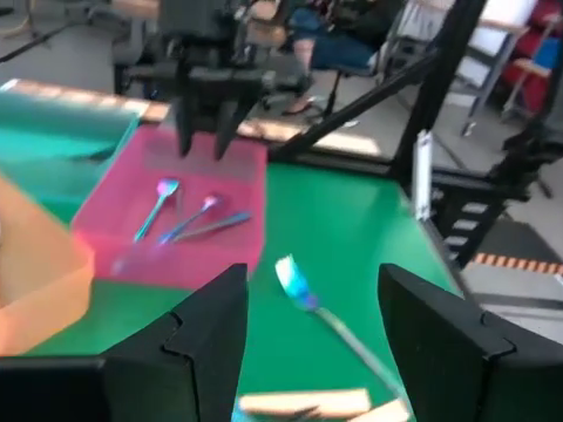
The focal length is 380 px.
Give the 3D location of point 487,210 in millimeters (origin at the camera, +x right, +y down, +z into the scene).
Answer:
(404, -1, 743)

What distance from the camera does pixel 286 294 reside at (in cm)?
42.6

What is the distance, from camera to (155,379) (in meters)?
0.046

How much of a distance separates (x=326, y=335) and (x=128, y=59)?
33.2cm

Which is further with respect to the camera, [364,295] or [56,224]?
[364,295]

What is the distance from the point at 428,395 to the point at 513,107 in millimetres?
4890

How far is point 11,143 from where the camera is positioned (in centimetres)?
55.7

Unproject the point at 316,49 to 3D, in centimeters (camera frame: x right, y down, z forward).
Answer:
(20.8, -97.0, 229.0)

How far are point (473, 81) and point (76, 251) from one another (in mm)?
4274

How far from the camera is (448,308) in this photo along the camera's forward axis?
0.248ft

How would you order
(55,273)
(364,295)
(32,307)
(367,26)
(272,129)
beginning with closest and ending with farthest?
1. (32,307)
2. (55,273)
3. (364,295)
4. (272,129)
5. (367,26)

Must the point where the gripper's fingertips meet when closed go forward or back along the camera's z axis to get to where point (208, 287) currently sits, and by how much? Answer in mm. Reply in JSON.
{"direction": "back", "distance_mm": 21}

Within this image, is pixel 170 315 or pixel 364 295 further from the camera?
pixel 364 295

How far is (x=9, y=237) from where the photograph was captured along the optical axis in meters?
0.403

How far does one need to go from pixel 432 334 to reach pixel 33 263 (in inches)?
16.65

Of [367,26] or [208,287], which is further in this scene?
[367,26]

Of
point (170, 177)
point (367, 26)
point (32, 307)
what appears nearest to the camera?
point (32, 307)

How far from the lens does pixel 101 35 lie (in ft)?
12.308

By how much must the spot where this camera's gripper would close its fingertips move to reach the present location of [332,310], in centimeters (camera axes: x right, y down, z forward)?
(4.7, 9.0, 31.1)

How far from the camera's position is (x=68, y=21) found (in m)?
3.867

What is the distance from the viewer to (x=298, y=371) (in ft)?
1.148

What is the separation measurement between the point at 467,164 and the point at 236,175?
2913 millimetres

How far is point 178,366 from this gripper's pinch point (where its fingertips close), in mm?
60

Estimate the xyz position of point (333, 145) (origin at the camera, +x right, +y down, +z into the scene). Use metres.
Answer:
(0.106, -0.132, 0.775)

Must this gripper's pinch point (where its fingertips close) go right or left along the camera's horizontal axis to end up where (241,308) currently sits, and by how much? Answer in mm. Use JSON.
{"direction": "left", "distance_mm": 19}

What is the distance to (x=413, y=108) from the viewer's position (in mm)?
647

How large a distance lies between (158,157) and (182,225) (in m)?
0.147
